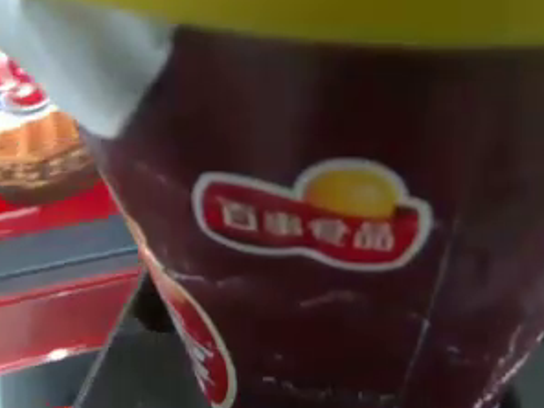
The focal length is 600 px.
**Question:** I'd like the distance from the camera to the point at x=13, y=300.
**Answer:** 285 millimetres.

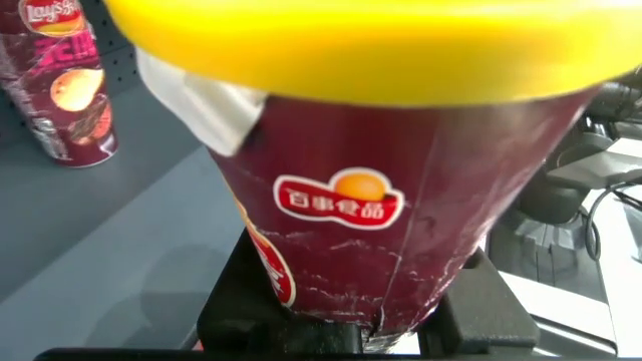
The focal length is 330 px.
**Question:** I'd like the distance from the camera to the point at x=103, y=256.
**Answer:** 266 millimetres.

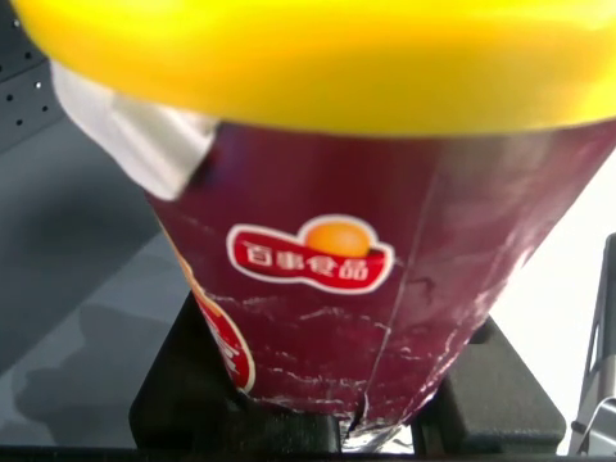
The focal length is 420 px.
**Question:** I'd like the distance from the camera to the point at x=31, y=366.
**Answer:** 220 millimetres.

